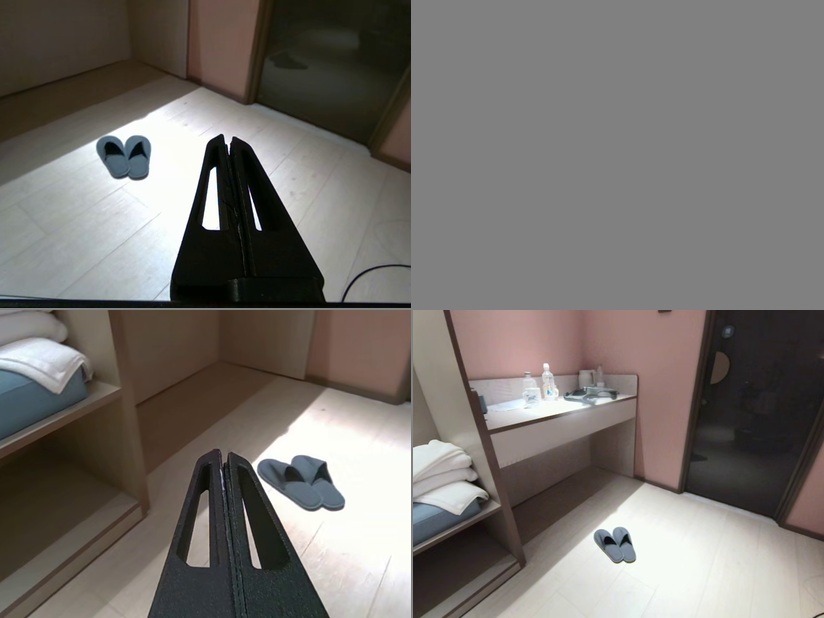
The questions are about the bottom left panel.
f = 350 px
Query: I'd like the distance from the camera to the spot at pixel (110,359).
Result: It's about 0.779 meters away.
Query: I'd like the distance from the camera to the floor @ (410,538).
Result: It's about 0.997 meters away.
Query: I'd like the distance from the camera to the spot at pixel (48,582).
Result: It's about 0.822 meters away.
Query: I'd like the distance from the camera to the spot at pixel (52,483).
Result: It's about 1.064 meters away.
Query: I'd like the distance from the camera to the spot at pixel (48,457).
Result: It's about 1.156 meters away.
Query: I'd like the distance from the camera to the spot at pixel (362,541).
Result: It's about 0.992 meters away.
